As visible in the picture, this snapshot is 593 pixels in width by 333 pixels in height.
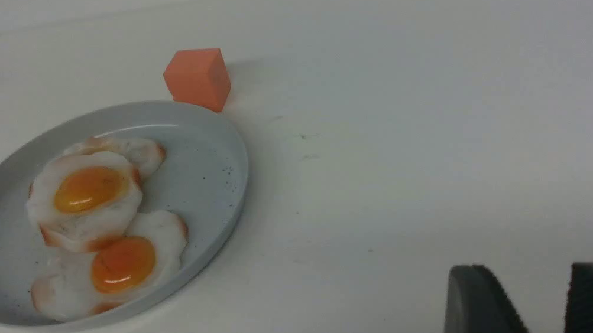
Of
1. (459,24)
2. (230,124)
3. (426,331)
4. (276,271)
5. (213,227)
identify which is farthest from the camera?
(459,24)

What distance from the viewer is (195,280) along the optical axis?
0.292 m

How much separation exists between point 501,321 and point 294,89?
338 millimetres

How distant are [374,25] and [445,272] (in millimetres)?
261

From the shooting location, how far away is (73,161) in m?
0.360

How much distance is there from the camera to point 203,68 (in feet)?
1.263

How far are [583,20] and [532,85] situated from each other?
0.309ft

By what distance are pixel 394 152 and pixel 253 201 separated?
0.095 m

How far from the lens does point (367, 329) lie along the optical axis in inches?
9.91

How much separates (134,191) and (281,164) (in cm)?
9.2

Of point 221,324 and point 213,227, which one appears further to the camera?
point 213,227

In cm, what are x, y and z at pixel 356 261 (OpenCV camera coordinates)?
(3.2, 5.1, 28.2)

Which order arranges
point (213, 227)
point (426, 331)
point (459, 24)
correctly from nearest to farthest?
point (426, 331) < point (213, 227) < point (459, 24)

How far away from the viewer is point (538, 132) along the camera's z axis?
32.9 centimetres

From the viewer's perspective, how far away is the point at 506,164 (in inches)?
12.38

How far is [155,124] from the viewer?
0.397 m

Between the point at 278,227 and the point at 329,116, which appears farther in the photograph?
the point at 329,116

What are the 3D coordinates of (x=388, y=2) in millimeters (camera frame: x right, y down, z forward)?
(83, -148, 486)

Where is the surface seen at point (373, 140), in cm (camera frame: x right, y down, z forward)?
(5.1, -1.7, 35.1)

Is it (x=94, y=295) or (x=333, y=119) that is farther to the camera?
(x=333, y=119)

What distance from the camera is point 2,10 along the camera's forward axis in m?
0.575

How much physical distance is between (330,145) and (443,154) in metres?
0.073

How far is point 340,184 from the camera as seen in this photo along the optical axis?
32.7 centimetres
